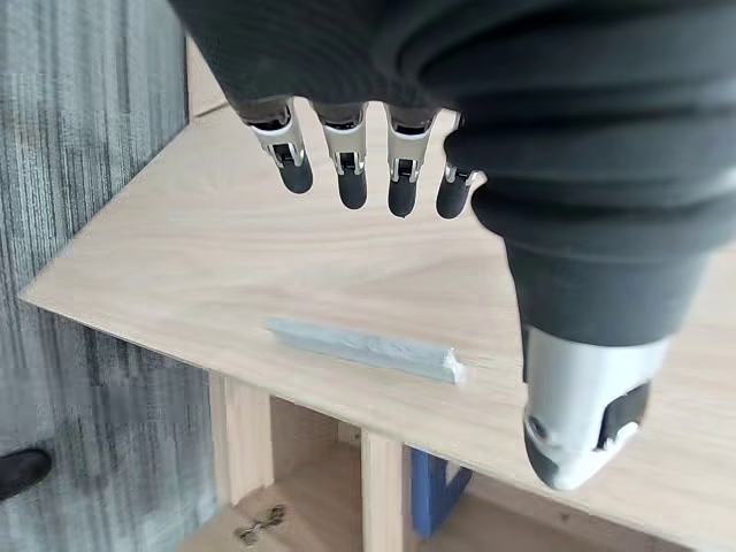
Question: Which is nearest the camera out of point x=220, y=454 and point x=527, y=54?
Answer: When point x=220, y=454 and point x=527, y=54 are compared by distance to the camera, the closer is point x=527, y=54.

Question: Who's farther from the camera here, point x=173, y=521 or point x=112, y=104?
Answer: From the camera's viewpoint, the farther of point x=173, y=521 and point x=112, y=104 is point x=173, y=521.

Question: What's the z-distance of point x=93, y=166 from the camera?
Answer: Judging by eye, point x=93, y=166 is 0.619 m from the camera.

